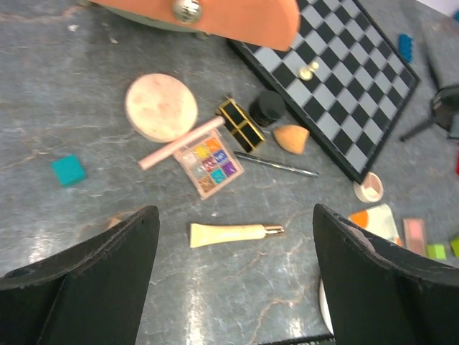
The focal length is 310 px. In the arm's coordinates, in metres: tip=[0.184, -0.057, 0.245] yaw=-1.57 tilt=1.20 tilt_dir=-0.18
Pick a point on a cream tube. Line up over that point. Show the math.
Cream tube: pixel (231, 233)
Spot straight below the gripper: (150, 241)
Gap right in the image ≈ 0.096 m
Gap up in the image ≈ 0.010 m
Image right, in the arm's axes = (cos(yaw), sin(yaw)) = (cos(-1.57), sin(-1.57)) = (0.001, -1.000)
Image up, in the arm's axes = (-sin(yaw), cos(yaw)) = (1.000, 0.001)
Move = gap right × image right + gap up × image up = 0.096 × (0.001, -1.000) + 0.010 × (1.000, 0.001) = (0.010, -0.096) m
Target = tip + move = (0.184, -0.057) + (0.010, -0.096) = (0.194, -0.153) m
Length of the move = √(0.010² + (-0.096)²) = 0.097 m
Lined up already (within 0.02 m)? 0.097 ≥ 0.02, so no
